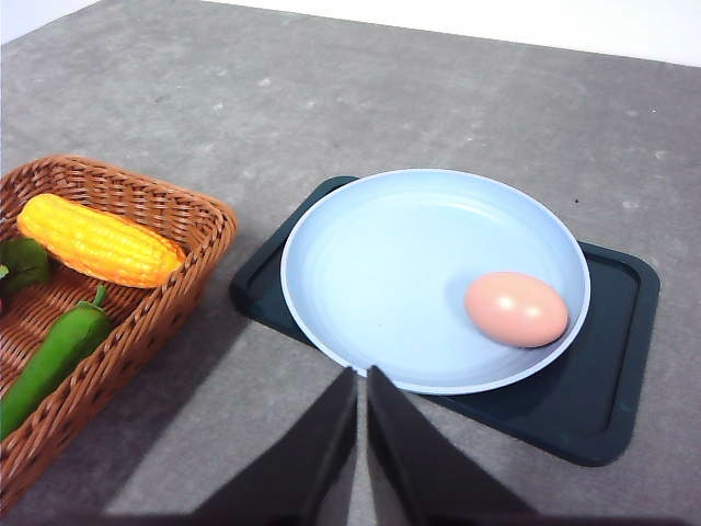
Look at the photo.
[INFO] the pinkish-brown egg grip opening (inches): 2.3
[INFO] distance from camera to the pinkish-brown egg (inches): 11.1
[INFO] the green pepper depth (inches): 10.8
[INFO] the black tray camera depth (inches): 11.5
